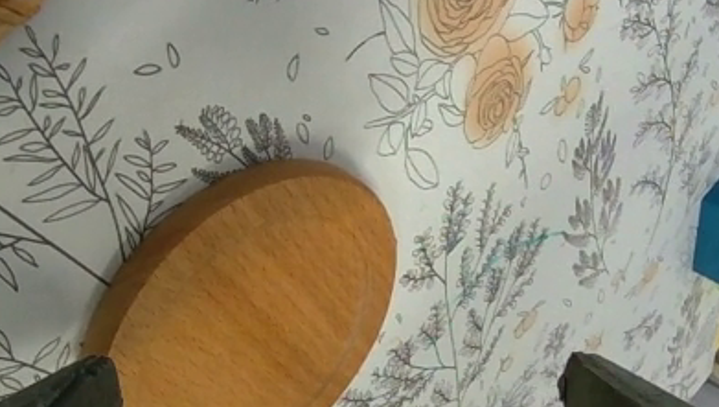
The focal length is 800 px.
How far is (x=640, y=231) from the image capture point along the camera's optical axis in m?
0.36

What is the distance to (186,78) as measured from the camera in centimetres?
14.8

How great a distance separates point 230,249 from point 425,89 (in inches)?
2.64

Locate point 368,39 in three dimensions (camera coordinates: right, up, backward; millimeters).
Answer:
(2, 36, -179)

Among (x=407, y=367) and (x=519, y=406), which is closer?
(x=407, y=367)

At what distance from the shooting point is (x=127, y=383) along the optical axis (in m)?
0.16

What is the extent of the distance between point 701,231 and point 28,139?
37.3cm

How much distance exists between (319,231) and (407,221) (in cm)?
4.4

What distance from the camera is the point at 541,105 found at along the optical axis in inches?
9.70

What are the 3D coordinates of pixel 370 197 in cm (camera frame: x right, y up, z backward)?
(0.3, 0.1, -19.6)

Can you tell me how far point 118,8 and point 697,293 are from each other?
43.6 centimetres

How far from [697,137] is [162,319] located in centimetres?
28.0

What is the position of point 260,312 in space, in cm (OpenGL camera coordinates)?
(-2.3, -2.5, -18.1)

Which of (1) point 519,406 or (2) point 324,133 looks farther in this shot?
(1) point 519,406

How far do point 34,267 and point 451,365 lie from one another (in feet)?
0.57

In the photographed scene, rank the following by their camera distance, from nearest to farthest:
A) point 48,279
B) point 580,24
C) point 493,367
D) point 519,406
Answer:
point 48,279, point 580,24, point 493,367, point 519,406

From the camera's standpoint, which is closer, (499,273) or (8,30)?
(8,30)

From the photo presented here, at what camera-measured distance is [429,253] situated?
23.8 cm

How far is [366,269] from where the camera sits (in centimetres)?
20.6

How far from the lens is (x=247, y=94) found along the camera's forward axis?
0.16m

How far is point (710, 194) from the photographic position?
0.41 metres

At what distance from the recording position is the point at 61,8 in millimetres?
126

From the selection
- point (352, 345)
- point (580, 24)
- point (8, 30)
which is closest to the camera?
point (8, 30)
